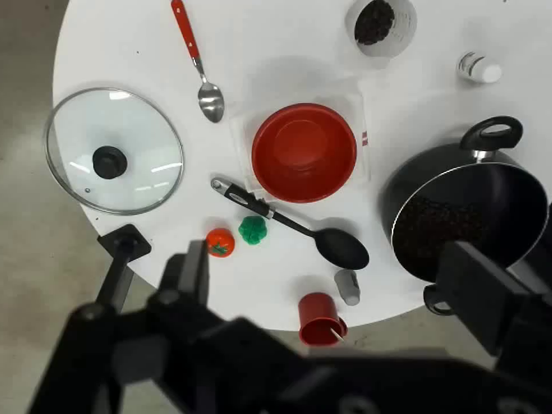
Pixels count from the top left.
Let me know the depth of the red bowl @ (305, 152).
1) 1427 mm
2) 717 mm
2) 717 mm
Depth to the grey shaker @ (348, 287), please.
1) 1418 mm
2) 2355 mm
3) 853 mm
3) 853 mm
Depth ordering question: the surface at (519, 384) in front of the toy tomato @ (219, 241) relative to the camera?
1) No
2) Yes
2) Yes
Say how far the toy tomato @ (219, 241) is from the surface at (364, 331).
1) 1498 mm
2) 2694 mm
3) 833 mm
1) 1498 mm
camera to the surface at (146, 242) distance pls
1) 825 mm
2) 186 mm
3) 502 mm
4) 305 mm
1) 825 mm
I need to know: is the red cup @ (319, 317) over 2000 mm from the camera?
1) No
2) Yes
1) No
If I'm looking through this camera, how far away is the surface at (52, 217)?
1) 341 mm
2) 948 mm
3) 1579 mm
4) 569 mm
3) 1579 mm
How much distance separates the camera from the surface at (11, 117)?
1) 2596 mm
2) 737 mm
3) 4871 mm
4) 1383 mm
4) 1383 mm
